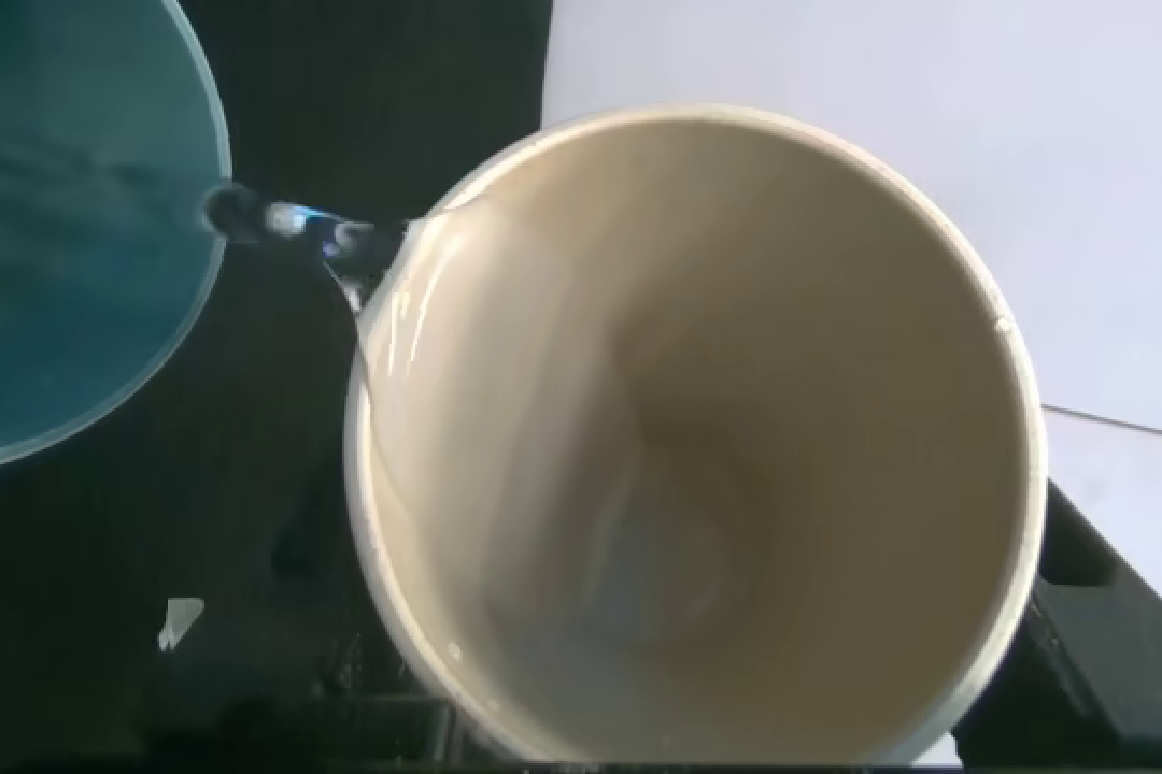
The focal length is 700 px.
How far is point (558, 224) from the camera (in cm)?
9.3
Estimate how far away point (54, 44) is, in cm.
10.0
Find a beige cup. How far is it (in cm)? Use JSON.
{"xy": [717, 304], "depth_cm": 11.3}
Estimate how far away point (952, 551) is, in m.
0.083
